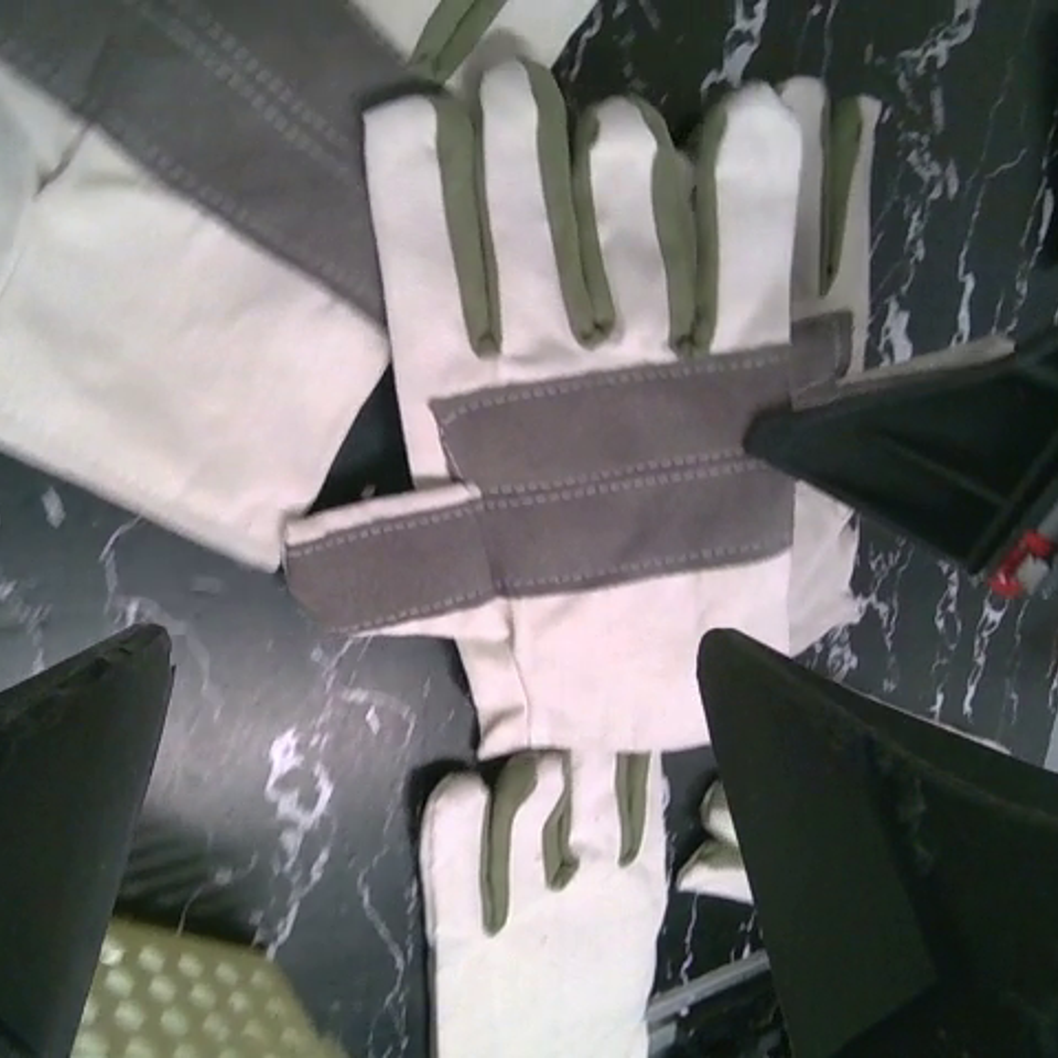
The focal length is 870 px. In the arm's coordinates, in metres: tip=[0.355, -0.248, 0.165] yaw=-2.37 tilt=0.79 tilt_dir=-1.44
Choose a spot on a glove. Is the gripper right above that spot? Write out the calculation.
Glove: pixel (538, 869)
Spot straight below the gripper: (204, 497)
Gap right in the image: about 0.136 m
Gap up in the image: about -0.183 m
Image right, in the arm's axes = (cos(yaw), sin(yaw)) = (cos(-2.37), sin(-2.37)) = (-0.717, -0.697)
Image up, in the arm's axes = (-sin(yaw), cos(yaw)) = (0.697, -0.717)
Move = gap right * image right + gap up * image up = 0.136 * (-0.717, -0.697) + (-0.183) * (0.697, -0.717) = (-0.225, 0.036) m
New position = tip + move = (0.355, -0.248) + (-0.225, 0.036) = (0.130, -0.212) m
Distance to move = sqrt((-0.225)^2 + 0.036^2) = 0.228 m
Lined up (within 0.02 m)? 0.228 >= 0.02, so no
